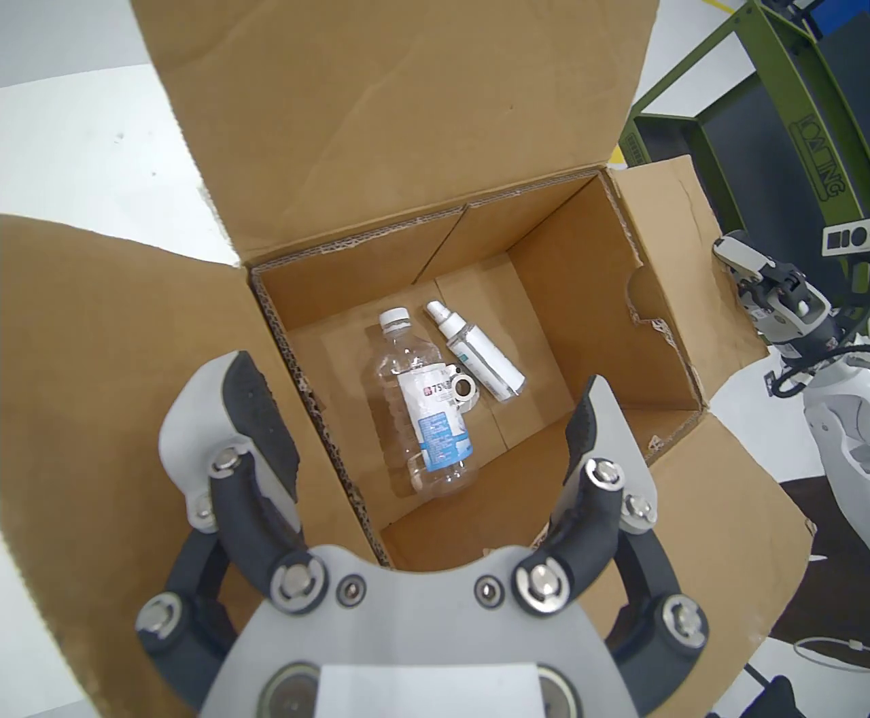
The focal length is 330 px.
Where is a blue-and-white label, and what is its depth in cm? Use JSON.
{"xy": [439, 427], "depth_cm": 29.4}
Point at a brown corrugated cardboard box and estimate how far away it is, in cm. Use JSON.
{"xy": [391, 153], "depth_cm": 17.9}
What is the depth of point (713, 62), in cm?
194.2
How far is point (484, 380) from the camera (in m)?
0.358
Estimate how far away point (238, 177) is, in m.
0.152
